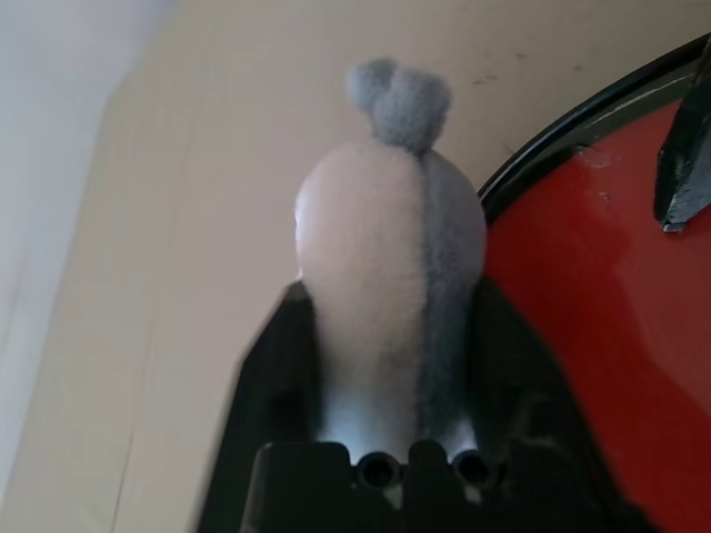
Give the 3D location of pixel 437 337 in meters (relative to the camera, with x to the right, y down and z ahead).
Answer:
(0.018, 0.015, 0.098)

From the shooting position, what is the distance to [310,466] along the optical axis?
6.2 cm

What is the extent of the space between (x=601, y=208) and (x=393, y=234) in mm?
83

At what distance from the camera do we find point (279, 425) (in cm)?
7.5

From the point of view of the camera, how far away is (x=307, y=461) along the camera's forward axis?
0.207 ft

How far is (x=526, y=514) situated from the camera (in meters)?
0.055

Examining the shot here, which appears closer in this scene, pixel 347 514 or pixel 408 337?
pixel 347 514

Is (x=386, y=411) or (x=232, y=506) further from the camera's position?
(x=386, y=411)

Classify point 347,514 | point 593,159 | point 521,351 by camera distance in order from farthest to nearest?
point 593,159 → point 521,351 → point 347,514

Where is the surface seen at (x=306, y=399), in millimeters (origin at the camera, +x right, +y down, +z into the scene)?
(-9, 24, 81)

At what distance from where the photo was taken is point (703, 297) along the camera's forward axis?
0.374ft

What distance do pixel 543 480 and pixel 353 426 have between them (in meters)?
0.051

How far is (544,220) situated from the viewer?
151 mm

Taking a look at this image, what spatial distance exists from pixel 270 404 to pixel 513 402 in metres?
0.044

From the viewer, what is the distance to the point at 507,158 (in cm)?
17.7

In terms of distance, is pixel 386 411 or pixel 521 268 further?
pixel 521 268

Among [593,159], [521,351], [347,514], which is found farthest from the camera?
[593,159]

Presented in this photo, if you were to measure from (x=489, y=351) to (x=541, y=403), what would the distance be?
0.016 metres

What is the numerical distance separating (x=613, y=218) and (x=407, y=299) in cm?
8.2

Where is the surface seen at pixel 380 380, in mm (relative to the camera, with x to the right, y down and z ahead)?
(6, 25, 100)

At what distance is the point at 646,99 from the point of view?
0.449 ft

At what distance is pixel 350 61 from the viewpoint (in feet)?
0.935

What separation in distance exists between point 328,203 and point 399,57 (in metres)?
0.185
